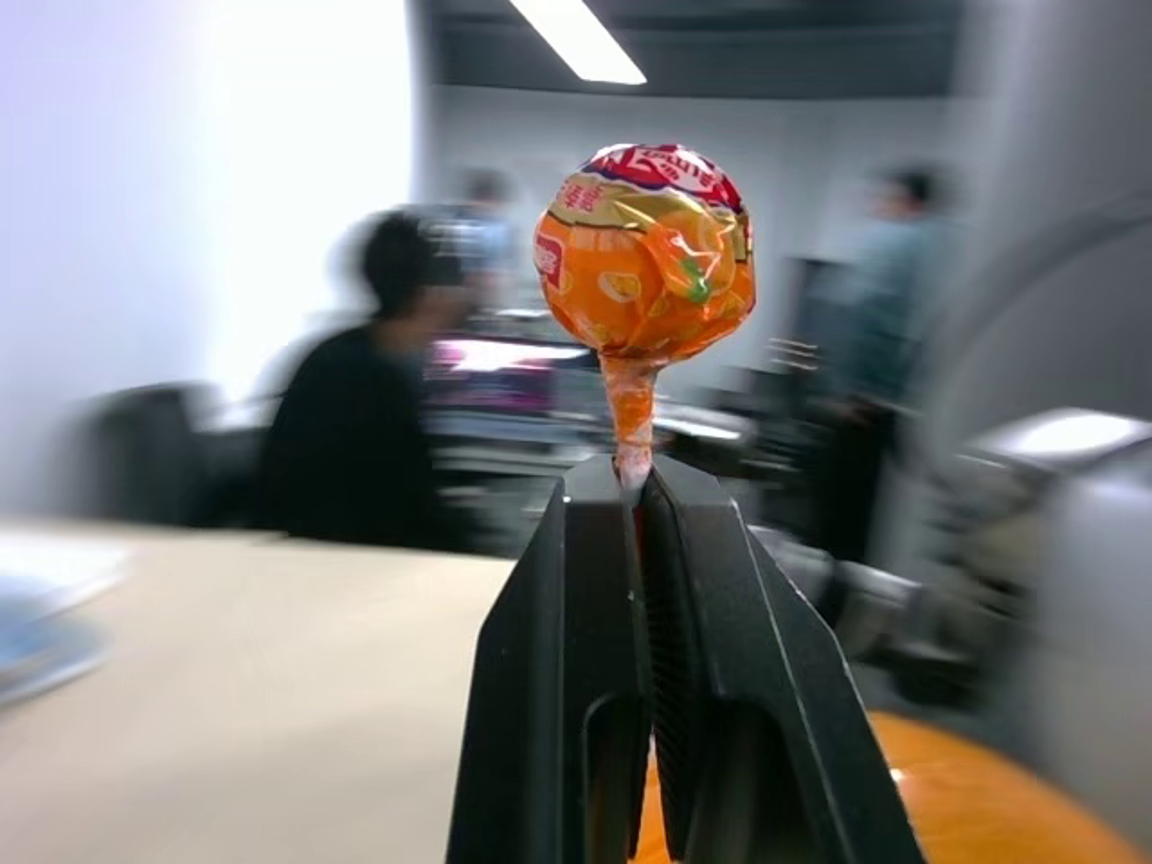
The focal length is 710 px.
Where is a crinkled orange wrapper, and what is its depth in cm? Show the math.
Position in the image: (643, 249)
Edges: (575, 335), (753, 262)
Apparent size = sqrt((753 - 575)**2 + (335 - 262)**2) = 192 px
Actual size ~ 2.7 cm
Distance = focal length * actual size / apparent size = 710 * 2.7 / 192 = 10.0 cm
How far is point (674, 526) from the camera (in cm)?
7.5
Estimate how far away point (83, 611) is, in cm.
55.5
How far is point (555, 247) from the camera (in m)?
0.098
